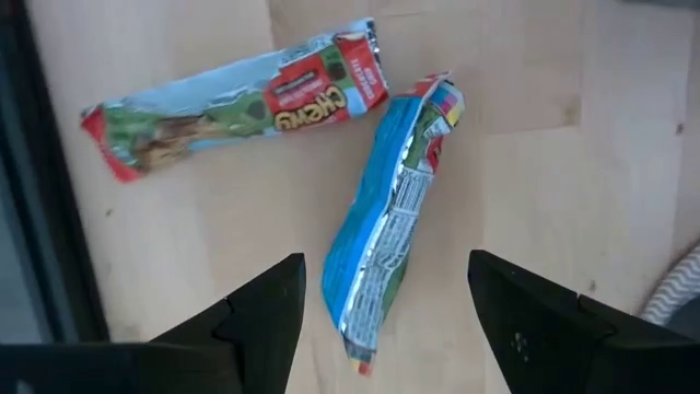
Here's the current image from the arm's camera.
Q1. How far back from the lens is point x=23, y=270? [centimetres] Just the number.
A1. 17.5

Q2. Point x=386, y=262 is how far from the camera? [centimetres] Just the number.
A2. 15.6

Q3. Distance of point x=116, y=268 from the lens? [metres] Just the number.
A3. 0.188

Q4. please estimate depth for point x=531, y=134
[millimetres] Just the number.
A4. 168

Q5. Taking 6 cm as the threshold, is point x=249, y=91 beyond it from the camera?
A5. yes

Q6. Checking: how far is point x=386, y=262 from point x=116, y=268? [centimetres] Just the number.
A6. 14.5

